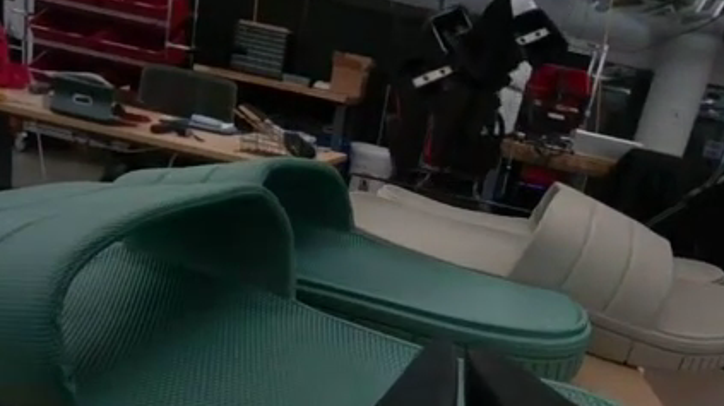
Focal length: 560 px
Query: Is the grey slide at (618, 266) inside 9 cm of the manipulator's finger tips?
Result: Nope
Query: Along the approach direction, how far must the gripper still advance to reach the teal slides at (130, 312), in centimeters? Roughly is fine. Number only.
Result: 5
Query: If I wanted my jaws lined up with the teal slides at (130, 312), how far would I slide sideways, in centimeters? Roughly is fine.
Result: left by 9
